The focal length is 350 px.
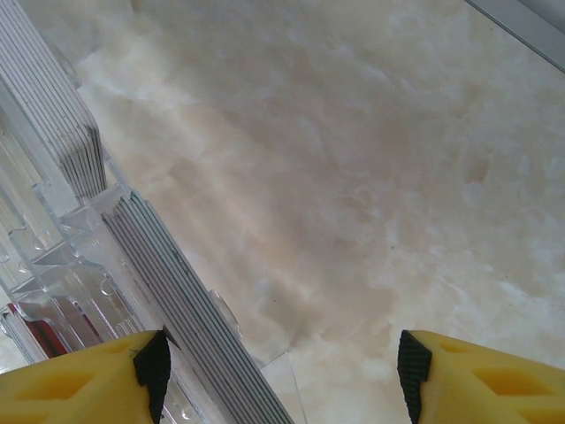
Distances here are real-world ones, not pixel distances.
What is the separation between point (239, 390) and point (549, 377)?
0.066 meters

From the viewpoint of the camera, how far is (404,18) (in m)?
0.206

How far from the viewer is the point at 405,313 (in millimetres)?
199

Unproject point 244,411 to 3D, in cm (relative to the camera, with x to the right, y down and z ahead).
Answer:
(-0.9, 4.9, 8.5)

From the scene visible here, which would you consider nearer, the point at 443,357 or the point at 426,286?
the point at 443,357

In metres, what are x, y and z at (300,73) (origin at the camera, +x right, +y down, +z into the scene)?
(0.010, -0.080, 0.200)

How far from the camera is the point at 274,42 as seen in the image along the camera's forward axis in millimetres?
200

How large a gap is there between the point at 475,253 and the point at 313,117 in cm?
12.4

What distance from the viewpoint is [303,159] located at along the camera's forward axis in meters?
0.198

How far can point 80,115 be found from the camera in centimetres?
8.3

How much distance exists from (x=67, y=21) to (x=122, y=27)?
29mm

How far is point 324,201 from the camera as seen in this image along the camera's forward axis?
198 mm

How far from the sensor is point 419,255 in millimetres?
201

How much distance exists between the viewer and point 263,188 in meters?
0.196

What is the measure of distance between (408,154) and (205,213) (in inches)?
4.77

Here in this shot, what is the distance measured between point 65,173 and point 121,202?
1.5cm

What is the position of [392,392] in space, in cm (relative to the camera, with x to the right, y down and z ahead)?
(6.3, 10.3, 19.6)

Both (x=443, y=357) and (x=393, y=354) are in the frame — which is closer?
(x=443, y=357)

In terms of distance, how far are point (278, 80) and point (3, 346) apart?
207 mm

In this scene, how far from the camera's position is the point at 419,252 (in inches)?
7.91
